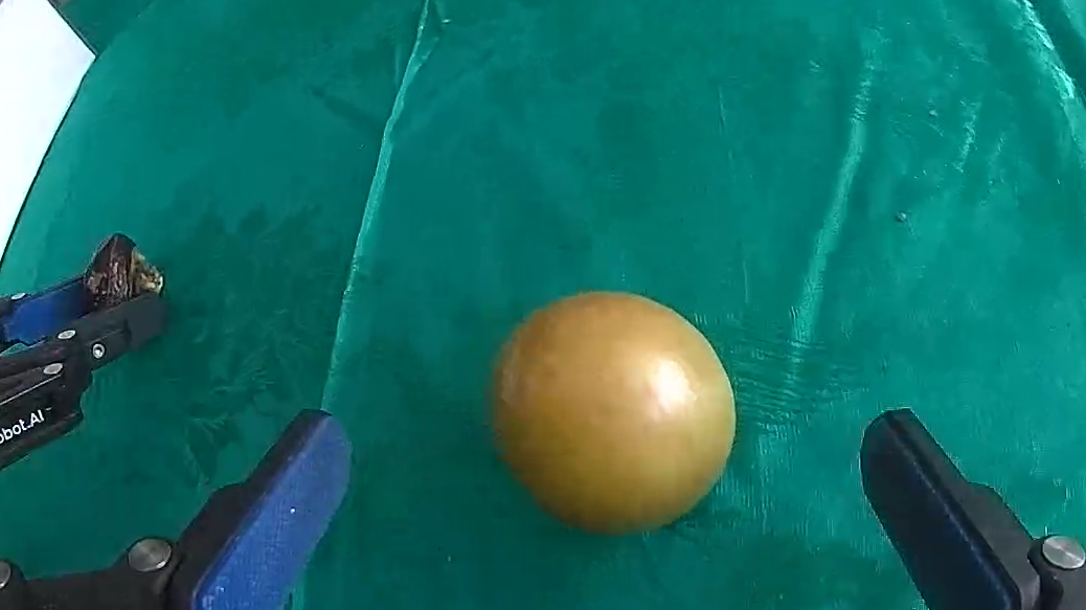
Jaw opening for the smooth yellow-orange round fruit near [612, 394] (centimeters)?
Approx. 4.4 cm
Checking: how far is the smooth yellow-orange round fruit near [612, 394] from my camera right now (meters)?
Approx. 0.104 m
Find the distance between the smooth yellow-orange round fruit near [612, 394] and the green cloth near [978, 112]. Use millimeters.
Approx. 138 mm
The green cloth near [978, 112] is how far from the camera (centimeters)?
Approx. 16.2 cm
